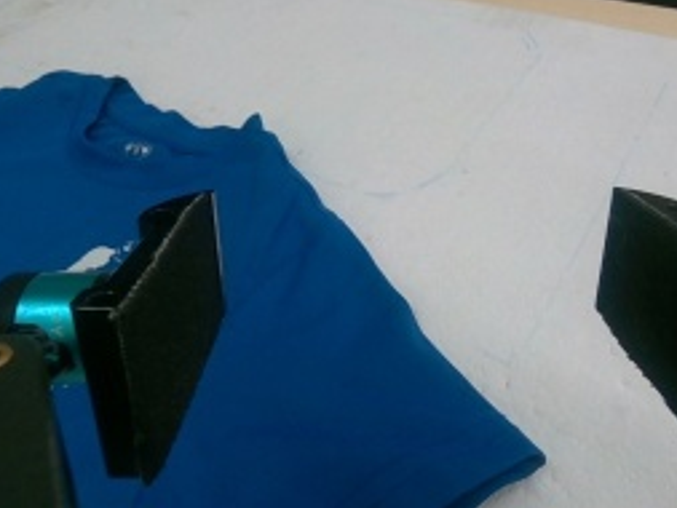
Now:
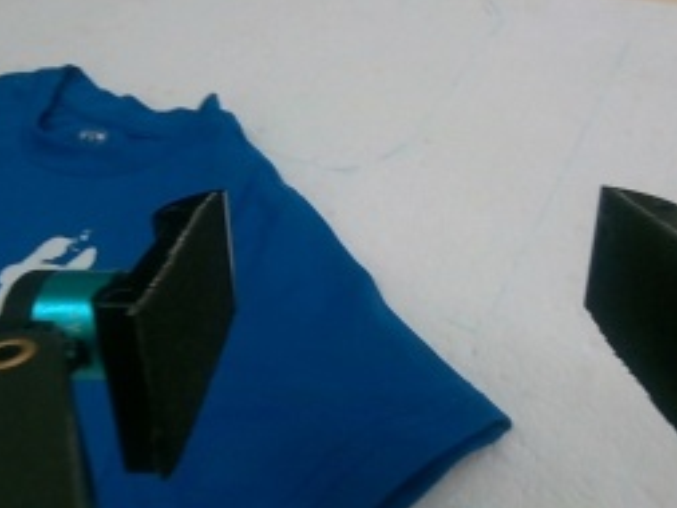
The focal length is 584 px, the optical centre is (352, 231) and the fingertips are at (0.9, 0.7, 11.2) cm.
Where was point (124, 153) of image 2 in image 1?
[167, 168]
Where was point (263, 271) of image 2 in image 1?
[301, 293]
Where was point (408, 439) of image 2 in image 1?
[438, 471]
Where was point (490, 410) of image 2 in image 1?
[524, 444]
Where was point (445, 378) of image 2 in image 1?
[479, 410]
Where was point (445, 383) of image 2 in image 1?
[479, 415]
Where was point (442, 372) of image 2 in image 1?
[476, 404]
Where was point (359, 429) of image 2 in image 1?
[393, 456]
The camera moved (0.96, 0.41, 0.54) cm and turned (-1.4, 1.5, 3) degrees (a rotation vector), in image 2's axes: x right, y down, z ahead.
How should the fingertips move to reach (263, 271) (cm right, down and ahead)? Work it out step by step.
In image 1: (301, 293)
Lens distortion: small
With the camera's turn undone = (301, 293) rotated by (1.4, -1.5, -3) degrees = (289, 282)
Parallax in x = 289 - 263 = 26 px
Pixels from centre = 289 - 352 = -63 px
Depth = (focal length * move right - pixels from centre * move ahead) / parallax = (584 * 0.96 - (-63) * 0.54) / 26 = (560.64 - (-34.02)) / 26 = 594.66 / 26 = 22.9 cm
Right of the camera = (x - centre x) * depth / focal length = (263 - 352) * 22.9 / 584 = -3.5 cm
Down from the camera = (y - centre y) * depth / focal length = (271 - 231) * 22.9 / 584 = 1.6 cm
Offset = (right, down, depth) - fingertips = (-3.5, 1.6, 22.9) - (0.9, 0.7, 11.2) = (-4.4, 0.9, 11.7) cm
Would closing now pinch that exact spot? no
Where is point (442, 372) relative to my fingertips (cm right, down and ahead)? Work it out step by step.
In image 1: (476, 404)
Lens distortion: small
With the camera's turn undone = (476, 404) rotated by (1.4, -1.5, -3) degrees = (468, 381)
Parallax in x = 468 - 442 = 26 px
Pixels from centre = 468 - 352 = 116 px
Depth = (focal length * move right - pixels from centre * move ahead) / parallax = (584 * 0.96 - 116 * 0.54) / 26 = (560.64 - 62.64) / 26 = 498 / 26 = 19.2 cm
Right of the camera = (x - centre x) * depth / focal length = (442 - 352) * 19.2 / 584 = 3.0 cm
Down from the camera = (y - centre y) * depth / focal length = (372 - 231) * 19.2 / 584 = 4.6 cm
Offset = (right, down, depth) - fingertips = (3.0, 4.6, 19.2) - (0.9, 0.7, 11.2) = (2.1, 3.9, 8.0) cm
Would closing now pinch that exact spot? no
